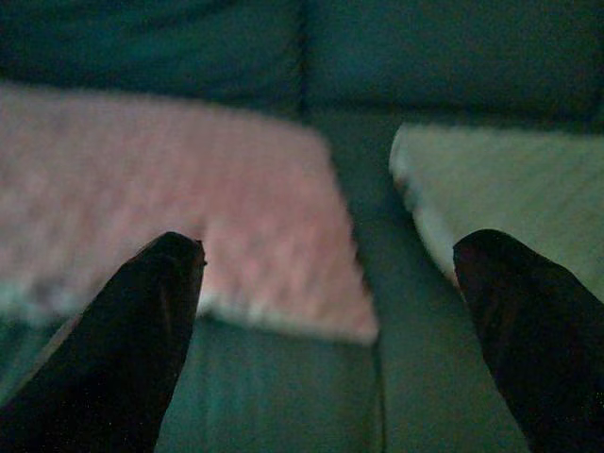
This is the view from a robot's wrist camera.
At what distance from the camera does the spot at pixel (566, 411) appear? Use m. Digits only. 0.06
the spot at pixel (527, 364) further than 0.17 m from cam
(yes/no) no
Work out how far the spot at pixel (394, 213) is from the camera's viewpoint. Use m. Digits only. 0.38
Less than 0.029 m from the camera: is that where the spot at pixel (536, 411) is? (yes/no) no
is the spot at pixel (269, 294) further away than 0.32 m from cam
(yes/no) no
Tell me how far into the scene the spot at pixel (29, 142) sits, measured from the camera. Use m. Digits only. 0.27
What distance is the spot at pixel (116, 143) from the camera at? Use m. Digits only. 0.28
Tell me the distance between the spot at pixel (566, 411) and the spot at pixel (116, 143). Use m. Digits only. 0.30
